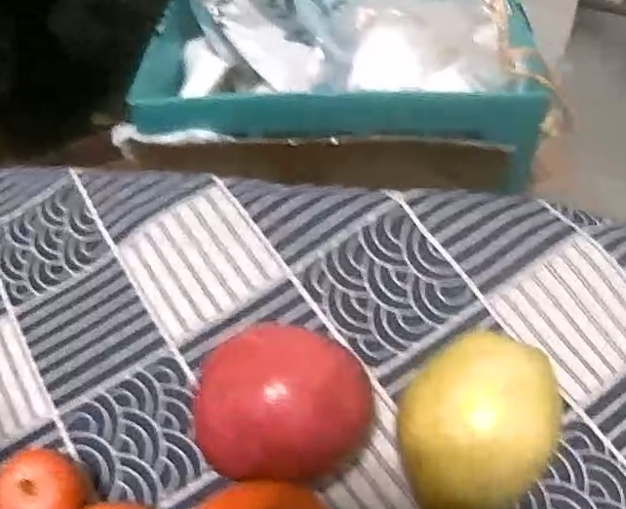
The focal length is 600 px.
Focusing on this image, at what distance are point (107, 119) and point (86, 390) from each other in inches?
26.71

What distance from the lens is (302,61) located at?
52.5cm

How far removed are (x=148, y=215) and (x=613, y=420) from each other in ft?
0.91

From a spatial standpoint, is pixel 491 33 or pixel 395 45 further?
pixel 395 45

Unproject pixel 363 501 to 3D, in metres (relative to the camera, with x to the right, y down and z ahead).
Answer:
(0.021, 0.109, 0.250)

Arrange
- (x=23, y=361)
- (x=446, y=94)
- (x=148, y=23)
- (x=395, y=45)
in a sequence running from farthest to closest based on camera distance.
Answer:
(x=148, y=23) → (x=395, y=45) → (x=446, y=94) → (x=23, y=361)

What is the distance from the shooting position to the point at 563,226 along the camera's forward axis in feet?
1.03

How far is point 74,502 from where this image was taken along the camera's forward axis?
0.738 feet

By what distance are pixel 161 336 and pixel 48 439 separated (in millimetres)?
80

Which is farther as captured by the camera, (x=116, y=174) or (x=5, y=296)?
(x=116, y=174)

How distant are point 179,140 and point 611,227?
13.48 inches

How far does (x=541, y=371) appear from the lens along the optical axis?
22.3 cm

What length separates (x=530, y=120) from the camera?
1.528 feet

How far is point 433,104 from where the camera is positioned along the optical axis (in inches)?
18.19

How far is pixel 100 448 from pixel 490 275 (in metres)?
0.22

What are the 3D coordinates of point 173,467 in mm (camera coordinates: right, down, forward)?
(-68, 97, 266)

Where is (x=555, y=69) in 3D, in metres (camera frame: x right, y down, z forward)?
(0.463, -0.389, 1.099)

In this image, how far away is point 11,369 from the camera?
299 mm

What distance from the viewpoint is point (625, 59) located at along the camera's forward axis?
1.20 meters

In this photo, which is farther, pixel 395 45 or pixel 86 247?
pixel 395 45

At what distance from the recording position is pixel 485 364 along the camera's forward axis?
0.734ft

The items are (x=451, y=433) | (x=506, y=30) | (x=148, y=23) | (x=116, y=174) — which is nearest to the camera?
(x=451, y=433)

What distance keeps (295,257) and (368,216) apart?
0.04 m
